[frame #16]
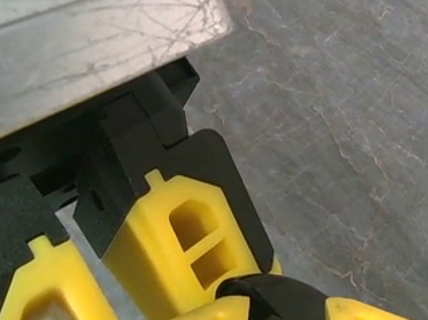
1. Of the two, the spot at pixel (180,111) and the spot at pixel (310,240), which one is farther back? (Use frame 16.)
the spot at pixel (310,240)
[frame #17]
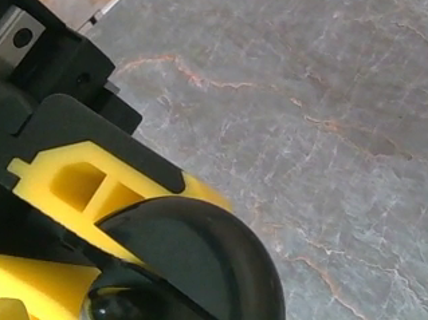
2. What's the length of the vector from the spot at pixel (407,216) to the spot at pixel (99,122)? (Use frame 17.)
267 millimetres
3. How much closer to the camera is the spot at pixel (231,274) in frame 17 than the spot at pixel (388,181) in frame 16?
307 millimetres
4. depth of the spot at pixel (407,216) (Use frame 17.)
341 millimetres
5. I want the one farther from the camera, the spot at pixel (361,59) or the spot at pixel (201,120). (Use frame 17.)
the spot at pixel (201,120)
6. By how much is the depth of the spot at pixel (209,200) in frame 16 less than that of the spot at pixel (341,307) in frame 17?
221 millimetres
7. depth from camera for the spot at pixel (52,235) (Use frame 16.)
108 millimetres
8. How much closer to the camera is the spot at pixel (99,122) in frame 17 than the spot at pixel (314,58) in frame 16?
337 millimetres
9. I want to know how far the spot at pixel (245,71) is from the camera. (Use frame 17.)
472 millimetres
